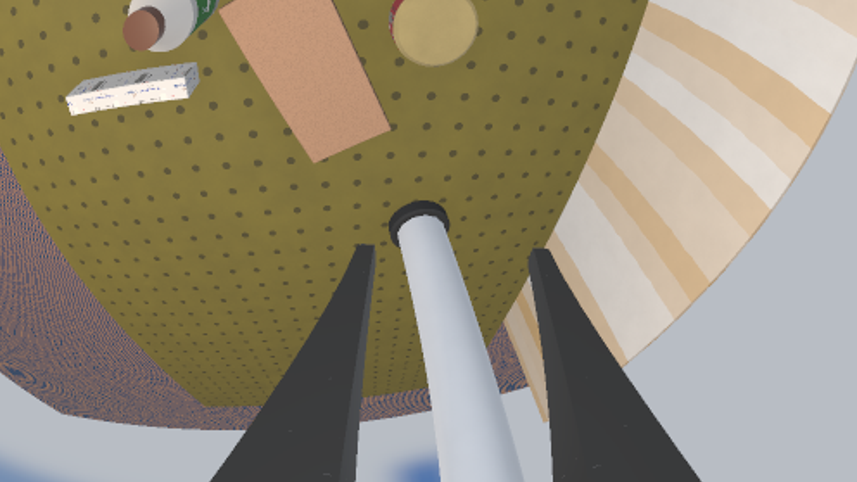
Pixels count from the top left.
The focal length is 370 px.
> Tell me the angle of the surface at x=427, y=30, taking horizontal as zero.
0 deg.
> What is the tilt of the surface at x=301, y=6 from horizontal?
0 deg.
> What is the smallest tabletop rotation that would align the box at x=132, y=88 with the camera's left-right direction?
9 deg.
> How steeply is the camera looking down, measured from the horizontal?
39 deg.
